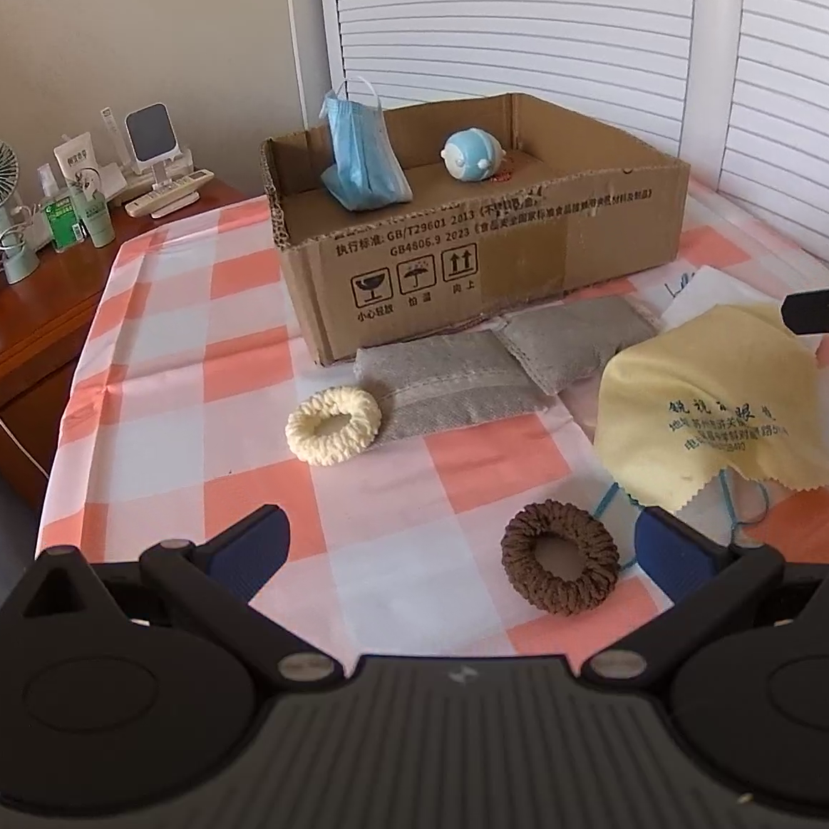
Before I do anything, I need to know how wide the cream scrunchie at x=343, y=445 is. In m, please. No need to be exact. Use a full sentence.
The cream scrunchie at x=343, y=445 has a width of 0.05 m.

Distance of the yellow cloth at x=716, y=393 from the lens in m? No need to be exact. Use a full sentence.
Relative to the camera, the yellow cloth at x=716, y=393 sits at a depth of 0.22 m.

Which is at less depth: the cream scrunchie at x=343, y=445 or the cardboard box at x=589, y=207? Use a full sentence.
The nearer to the camera, of the cream scrunchie at x=343, y=445 and the cardboard box at x=589, y=207, is the cream scrunchie.

